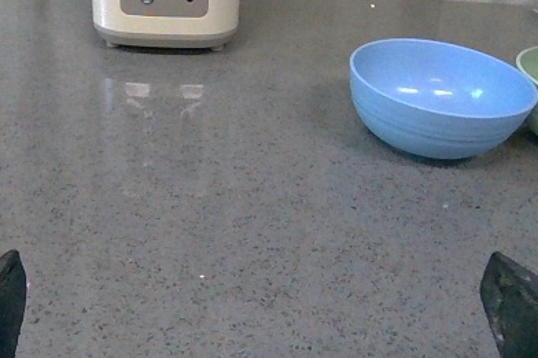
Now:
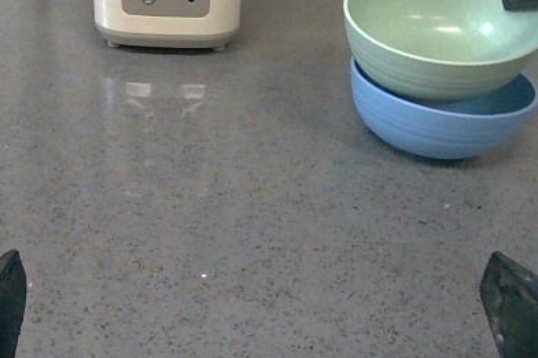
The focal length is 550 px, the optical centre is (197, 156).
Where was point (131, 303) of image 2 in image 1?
[128, 304]
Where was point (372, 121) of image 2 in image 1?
[371, 121]
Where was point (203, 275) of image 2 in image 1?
[201, 275]
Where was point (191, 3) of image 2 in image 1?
[189, 3]
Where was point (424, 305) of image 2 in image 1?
[422, 305]
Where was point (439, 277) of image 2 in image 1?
[438, 277]
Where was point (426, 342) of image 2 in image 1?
[424, 342]
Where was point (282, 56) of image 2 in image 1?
[280, 56]
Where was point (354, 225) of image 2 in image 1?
[353, 225]
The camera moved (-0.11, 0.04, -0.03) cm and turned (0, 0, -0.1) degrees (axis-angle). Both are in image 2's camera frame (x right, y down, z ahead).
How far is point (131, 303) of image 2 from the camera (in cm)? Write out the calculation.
Match in image 1: (128, 304)
Lens distortion: small
Without the rotation = (128, 304) rotated by (0, 0, 0.1) degrees = (128, 304)
Shift in x = 128 - 131 = -3 px, too small to triangulate
Depth by eye ~ 27.9 cm
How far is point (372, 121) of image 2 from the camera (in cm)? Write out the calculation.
Match in image 1: (371, 121)
Lens distortion: small
Without the rotation = (371, 121) rotated by (0, 0, 0.1) degrees = (371, 121)
Shift in x = 371 - 372 = -1 px, too small to triangulate
Depth by eye ~ 39.9 cm
